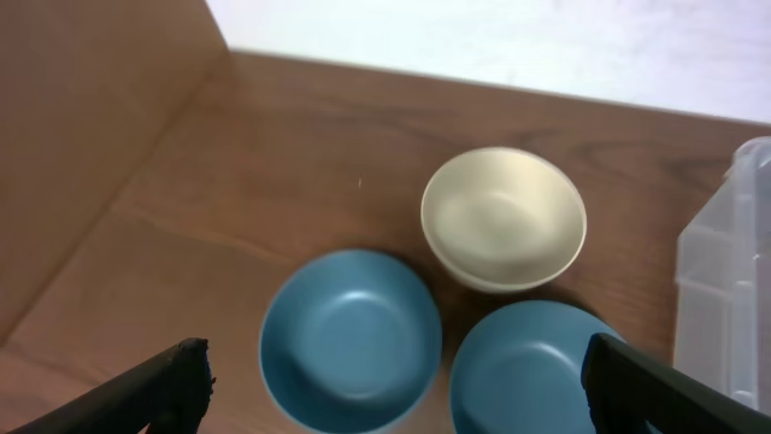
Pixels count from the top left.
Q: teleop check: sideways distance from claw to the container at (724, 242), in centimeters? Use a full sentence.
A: The left/right displacement of the container at (724, 242) relative to the tool tip is 29.2 centimeters to the right.
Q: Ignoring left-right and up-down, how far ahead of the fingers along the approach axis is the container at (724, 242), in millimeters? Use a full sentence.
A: Measured along the approach axis, the fingertips are short of the container at (724, 242) by 222 millimeters.
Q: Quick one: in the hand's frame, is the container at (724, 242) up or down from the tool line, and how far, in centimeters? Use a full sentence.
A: The up/down move of the end effector in its own frame that lines it up with the container at (724, 242) is 9.5 centimeters down.
